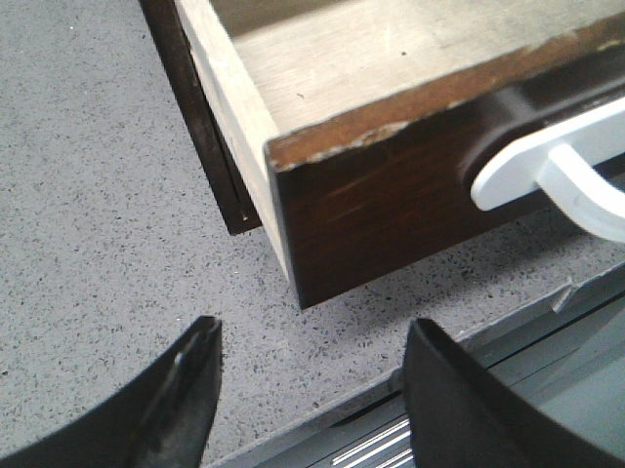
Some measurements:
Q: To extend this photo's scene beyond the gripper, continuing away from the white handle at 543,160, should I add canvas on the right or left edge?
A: left
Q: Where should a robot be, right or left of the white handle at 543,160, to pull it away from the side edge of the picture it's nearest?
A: left
